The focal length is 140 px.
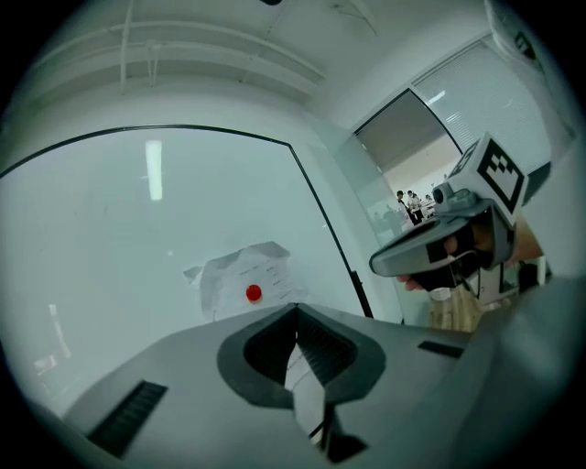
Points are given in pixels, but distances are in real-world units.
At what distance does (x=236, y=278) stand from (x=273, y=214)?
0.567 feet

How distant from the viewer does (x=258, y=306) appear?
236mm

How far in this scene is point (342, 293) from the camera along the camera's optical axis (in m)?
0.390

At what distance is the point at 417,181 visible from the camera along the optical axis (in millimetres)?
2688

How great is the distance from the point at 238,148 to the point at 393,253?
0.433 meters

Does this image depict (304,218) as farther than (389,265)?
Yes

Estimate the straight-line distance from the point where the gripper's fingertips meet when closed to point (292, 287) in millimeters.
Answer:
195

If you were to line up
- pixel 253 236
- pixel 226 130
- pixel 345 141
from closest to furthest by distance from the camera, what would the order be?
pixel 253 236, pixel 226 130, pixel 345 141

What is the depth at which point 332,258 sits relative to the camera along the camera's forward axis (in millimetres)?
418

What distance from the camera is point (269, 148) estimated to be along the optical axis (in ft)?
1.416

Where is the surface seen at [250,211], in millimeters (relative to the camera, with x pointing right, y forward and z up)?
(-98, 300, 53)

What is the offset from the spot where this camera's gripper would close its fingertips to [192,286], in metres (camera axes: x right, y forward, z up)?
(-0.169, 0.073, -0.029)

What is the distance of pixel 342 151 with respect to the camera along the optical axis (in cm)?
106.6

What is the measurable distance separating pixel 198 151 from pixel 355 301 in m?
0.626

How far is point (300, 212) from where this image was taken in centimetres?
40.5

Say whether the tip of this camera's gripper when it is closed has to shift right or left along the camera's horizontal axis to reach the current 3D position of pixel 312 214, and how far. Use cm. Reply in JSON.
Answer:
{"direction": "right", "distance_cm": 5.1}

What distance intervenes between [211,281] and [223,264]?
0.120ft

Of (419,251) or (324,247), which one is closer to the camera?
(419,251)

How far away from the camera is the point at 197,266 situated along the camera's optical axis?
0.650ft

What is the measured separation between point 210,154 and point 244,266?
11.16 inches

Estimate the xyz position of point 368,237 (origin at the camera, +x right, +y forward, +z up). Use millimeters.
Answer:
(428, 741, -18)

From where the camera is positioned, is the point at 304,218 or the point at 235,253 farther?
the point at 304,218

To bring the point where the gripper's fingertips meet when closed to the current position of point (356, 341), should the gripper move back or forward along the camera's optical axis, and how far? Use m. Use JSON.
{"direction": "back", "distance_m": 0.061}

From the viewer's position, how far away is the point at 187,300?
0.556 feet

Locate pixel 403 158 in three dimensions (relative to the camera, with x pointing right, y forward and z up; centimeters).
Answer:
(251.7, 246.0, 177.3)

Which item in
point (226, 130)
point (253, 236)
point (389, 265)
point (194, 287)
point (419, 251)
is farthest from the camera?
point (226, 130)

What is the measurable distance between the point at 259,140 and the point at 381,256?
49.7 centimetres
